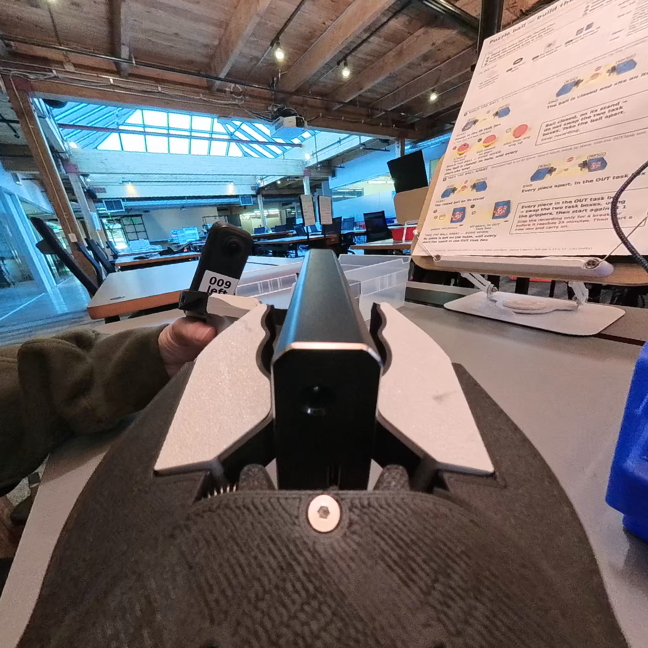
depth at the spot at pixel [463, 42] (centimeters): 431.4
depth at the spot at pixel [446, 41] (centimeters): 423.9
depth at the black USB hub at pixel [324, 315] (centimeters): 7.8
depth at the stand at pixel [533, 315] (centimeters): 44.3
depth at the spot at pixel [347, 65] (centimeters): 457.8
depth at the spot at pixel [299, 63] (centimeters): 441.1
